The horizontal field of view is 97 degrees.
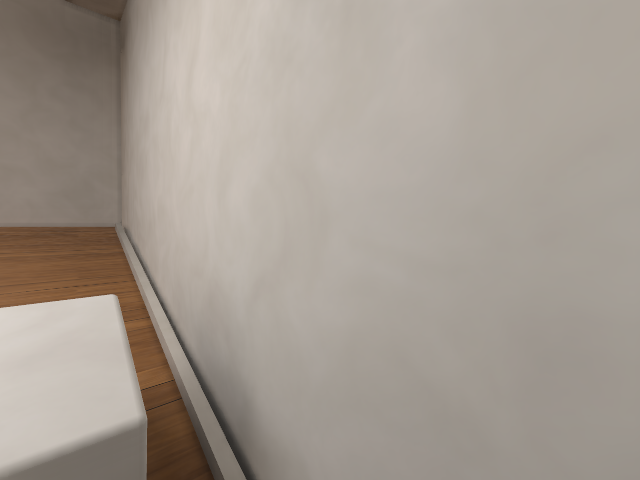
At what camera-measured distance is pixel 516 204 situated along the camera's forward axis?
0.37 m

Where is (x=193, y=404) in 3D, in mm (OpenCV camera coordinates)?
(-544, 707, 1224)

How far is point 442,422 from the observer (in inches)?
17.77

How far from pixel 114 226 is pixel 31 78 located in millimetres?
1851

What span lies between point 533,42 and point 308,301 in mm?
611

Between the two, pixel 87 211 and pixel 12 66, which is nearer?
pixel 12 66

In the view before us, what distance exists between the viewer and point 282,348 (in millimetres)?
816

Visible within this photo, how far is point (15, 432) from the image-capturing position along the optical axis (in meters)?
0.55

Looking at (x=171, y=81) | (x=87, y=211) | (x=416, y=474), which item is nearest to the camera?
(x=416, y=474)

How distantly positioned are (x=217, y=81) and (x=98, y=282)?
6.952 feet

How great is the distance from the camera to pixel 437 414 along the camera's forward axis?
457mm

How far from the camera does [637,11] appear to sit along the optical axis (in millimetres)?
282

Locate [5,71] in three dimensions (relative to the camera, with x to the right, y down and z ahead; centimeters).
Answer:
(-338.0, -181.1, 306.1)

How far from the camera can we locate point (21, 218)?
11.247 feet

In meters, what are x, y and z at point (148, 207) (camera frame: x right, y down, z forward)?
(-1.445, -0.274, 2.400)

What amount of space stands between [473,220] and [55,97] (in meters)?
4.73

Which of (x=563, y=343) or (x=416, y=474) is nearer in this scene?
(x=563, y=343)

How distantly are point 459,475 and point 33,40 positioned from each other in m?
5.00

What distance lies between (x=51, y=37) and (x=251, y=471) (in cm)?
470.3

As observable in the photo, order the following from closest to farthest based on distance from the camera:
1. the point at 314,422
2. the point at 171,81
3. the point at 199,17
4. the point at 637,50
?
the point at 637,50 → the point at 314,422 → the point at 199,17 → the point at 171,81

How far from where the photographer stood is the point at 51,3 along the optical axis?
3.14m

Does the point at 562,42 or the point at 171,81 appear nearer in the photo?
the point at 562,42

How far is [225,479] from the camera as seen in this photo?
953 millimetres
